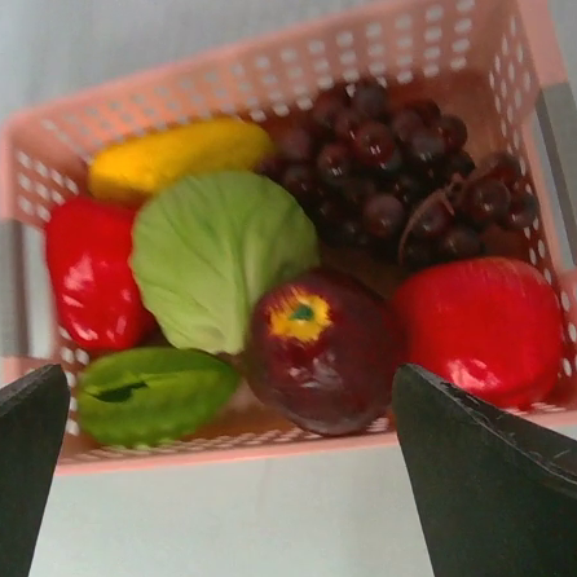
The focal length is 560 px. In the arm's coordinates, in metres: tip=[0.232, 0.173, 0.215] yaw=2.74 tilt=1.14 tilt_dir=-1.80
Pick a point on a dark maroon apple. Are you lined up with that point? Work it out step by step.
Dark maroon apple: at (324, 352)
Where the gripper would land, going straight down: (298, 395)
Gap right in the picture ≈ 0.012 m
Gap up in the picture ≈ 0.015 m
Picture right, in the arm's axes = (cos(yaw), sin(yaw)) = (cos(2.74), sin(2.74)) = (-0.920, 0.391)
Picture up, in the arm's axes = (-sin(yaw), cos(yaw)) = (-0.391, -0.920)
Move = gap right × picture right + gap up × picture up = 0.012 × (-0.920, 0.391) + 0.015 × (-0.391, -0.920) = (-0.017, -0.009) m
New position = tip + move = (0.232, 0.173) + (-0.017, -0.009) = (0.215, 0.164) m
Distance to move = √((-0.017)² + (-0.009)²) = 0.019 m
Lined up (within 0.02 m)? 0.019 < 0.02, so yes
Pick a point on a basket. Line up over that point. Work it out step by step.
Basket: at (465, 51)
Where the gripper would land, going straight down: (298, 395)
Gap right in the picture ≈ 0.080 m
Gap up in the picture ≈ 0.188 m
Picture right, in the arm's axes = (cos(yaw), sin(yaw)) = (cos(2.74), sin(2.74)) = (-0.920, 0.391)
Picture up, in the arm's axes = (-sin(yaw), cos(yaw)) = (-0.391, -0.920)
Move = gap right × picture right + gap up × picture up = 0.080 × (-0.920, 0.391) + 0.188 × (-0.391, -0.920) = (-0.147, -0.142) m
New position = tip + move = (0.232, 0.173) + (-0.147, -0.142) = (0.085, 0.031) m
Distance to move = √((-0.147)² + (-0.142)²) = 0.204 m
Lined up already (within 0.02 m)? 0.204 ≥ 0.02, so no
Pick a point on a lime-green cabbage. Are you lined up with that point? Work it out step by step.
Lime-green cabbage: at (224, 229)
Where the gripper would land, going straight down: (298, 395)
Gap right in the picture ≈ -0.038 m
Gap up in the picture ≈ 0.079 m
Picture right, in the arm's axes = (cos(yaw), sin(yaw)) = (cos(2.74), sin(2.74)) = (-0.920, 0.391)
Picture up, in the arm's axes = (-sin(yaw), cos(yaw)) = (-0.391, -0.920)
Move = gap right × picture right + gap up × picture up = -0.038 × (-0.920, 0.391) + 0.079 × (-0.391, -0.920) = (0.004, -0.088) m
New position = tip + move = (0.232, 0.173) + (0.004, -0.088) = (0.236, 0.085) m
Distance to move = √(0.004² + (-0.088)²) = 0.088 m
Lined up (within 0.02 m)? 0.088 ≥ 0.02, so no
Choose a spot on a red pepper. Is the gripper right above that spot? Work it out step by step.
Red pepper: at (106, 320)
Where the gripper would land, going straight down: (298, 395)
Gap right in the picture ≈ -0.125 m
Gap up in the picture ≈ 0.050 m
Picture right, in the arm's axes = (cos(yaw), sin(yaw)) = (cos(2.74), sin(2.74)) = (-0.920, 0.391)
Picture up, in the arm's axes = (-sin(yaw), cos(yaw)) = (-0.391, -0.920)
Move = gap right × picture right + gap up × picture up = -0.125 × (-0.920, 0.391) + 0.050 × (-0.391, -0.920) = (0.095, -0.095) m
New position = tip + move = (0.232, 0.173) + (0.095, -0.095) = (0.327, 0.078) m
Distance to move = √(0.095² + (-0.095)²) = 0.134 m
Lined up (within 0.02 m)? 0.134 ≥ 0.02, so no
